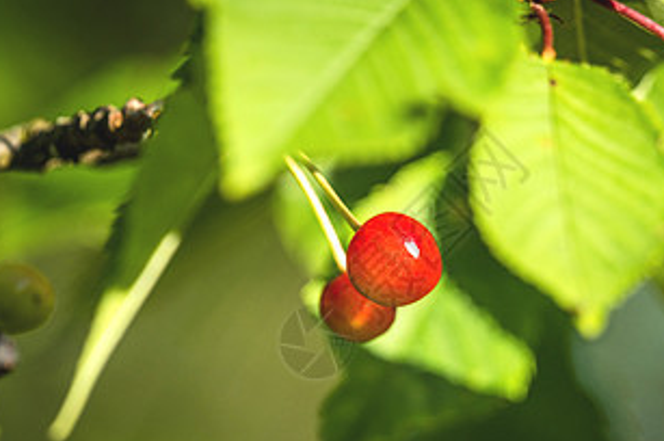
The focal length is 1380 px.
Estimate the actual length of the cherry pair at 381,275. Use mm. Around 18 millimetres, longest side.
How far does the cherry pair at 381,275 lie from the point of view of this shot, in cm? Somewhere near 17.3 centimetres.
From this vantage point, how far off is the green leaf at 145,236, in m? Roughly 0.169 metres.
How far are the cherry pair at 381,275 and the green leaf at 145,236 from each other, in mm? About 30 millimetres.
